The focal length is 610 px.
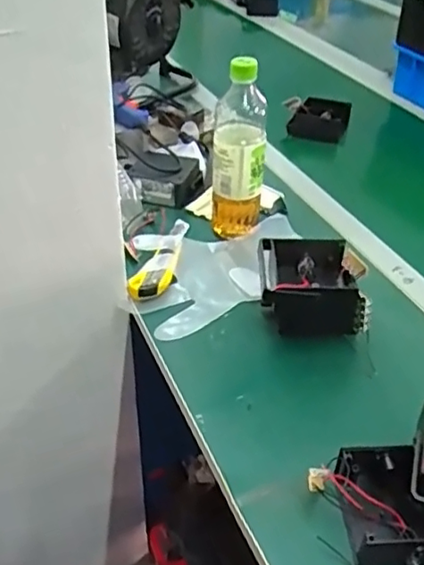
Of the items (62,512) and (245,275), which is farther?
(62,512)

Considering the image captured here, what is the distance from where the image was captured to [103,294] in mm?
696

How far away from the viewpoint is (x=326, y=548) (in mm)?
462

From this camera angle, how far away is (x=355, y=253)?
67.7 centimetres

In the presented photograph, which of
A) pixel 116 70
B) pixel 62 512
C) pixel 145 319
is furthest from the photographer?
pixel 116 70

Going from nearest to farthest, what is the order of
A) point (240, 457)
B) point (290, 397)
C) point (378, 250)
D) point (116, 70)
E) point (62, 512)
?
point (240, 457), point (290, 397), point (378, 250), point (62, 512), point (116, 70)

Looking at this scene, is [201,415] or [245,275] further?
[245,275]

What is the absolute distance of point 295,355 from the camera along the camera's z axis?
2.095 ft

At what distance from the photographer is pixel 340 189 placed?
1.131 m

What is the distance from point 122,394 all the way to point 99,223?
23.6cm

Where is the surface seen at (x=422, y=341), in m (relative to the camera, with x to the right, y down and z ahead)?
(0.219, 0.062, 0.639)

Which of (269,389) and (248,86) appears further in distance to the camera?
(248,86)

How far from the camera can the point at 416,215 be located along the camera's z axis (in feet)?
3.860

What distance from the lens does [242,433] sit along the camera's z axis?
0.554 meters

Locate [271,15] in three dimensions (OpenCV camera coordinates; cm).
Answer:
(15.6, -70.1, 164.9)

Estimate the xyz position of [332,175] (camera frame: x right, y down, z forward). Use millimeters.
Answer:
(215, -191, 1108)

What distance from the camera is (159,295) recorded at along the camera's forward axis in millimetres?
699

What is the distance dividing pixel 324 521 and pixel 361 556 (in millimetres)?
38

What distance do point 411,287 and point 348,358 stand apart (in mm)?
158

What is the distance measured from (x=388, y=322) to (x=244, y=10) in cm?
124.5

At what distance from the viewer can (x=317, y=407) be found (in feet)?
1.888

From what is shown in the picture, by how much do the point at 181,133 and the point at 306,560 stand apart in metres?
0.735

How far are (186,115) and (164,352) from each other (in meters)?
0.520
